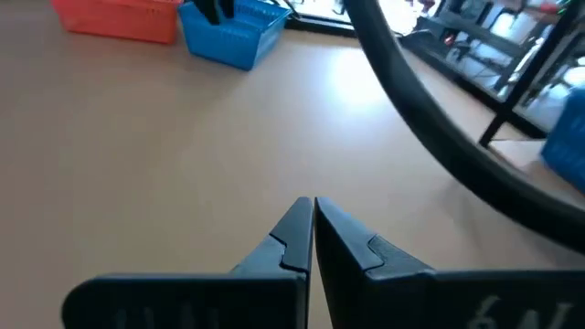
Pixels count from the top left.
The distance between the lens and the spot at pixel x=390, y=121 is 38.6 cm.
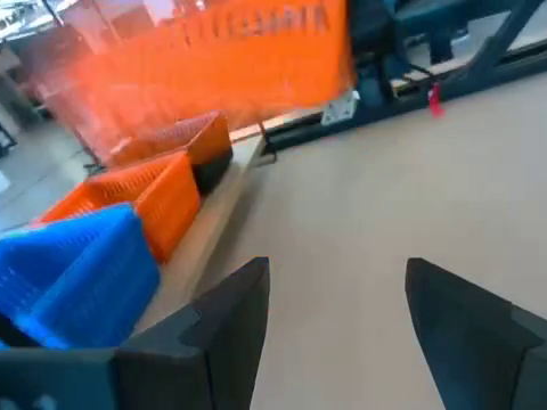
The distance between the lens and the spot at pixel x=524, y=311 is 6.7 cm.
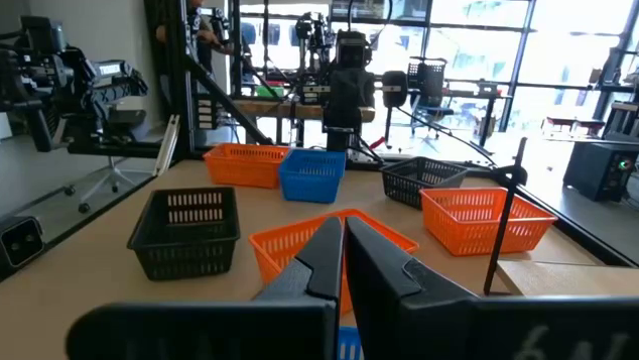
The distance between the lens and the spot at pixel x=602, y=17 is 315.7 cm.
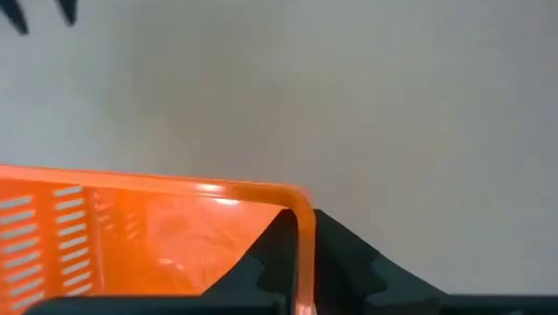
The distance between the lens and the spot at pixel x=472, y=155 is 22.1 cm.
